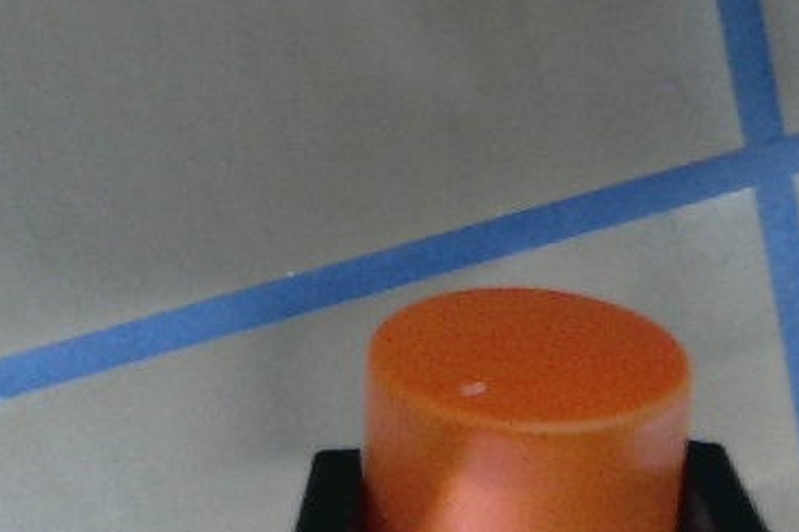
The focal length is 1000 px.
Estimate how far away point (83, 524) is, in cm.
24.4
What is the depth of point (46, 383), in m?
0.235
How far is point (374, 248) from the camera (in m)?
0.236
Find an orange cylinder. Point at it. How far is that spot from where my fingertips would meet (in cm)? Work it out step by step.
Where the fingertips would meet: pixel (526, 495), depth ≈ 16.0 cm
Orange cylinder: pixel (526, 411), depth ≈ 13.5 cm
Forward = object depth - fingertip depth = 13.5 - 16.0 = -2.5 cm
Right of the fingertips ≈ -0.2 cm
Down from the fingertips ≈ -2.1 cm
Distance = √(forward² + right² + down²) = √((-2.5)² + (-0.2)² + (-2.1)²) = 3.3 cm
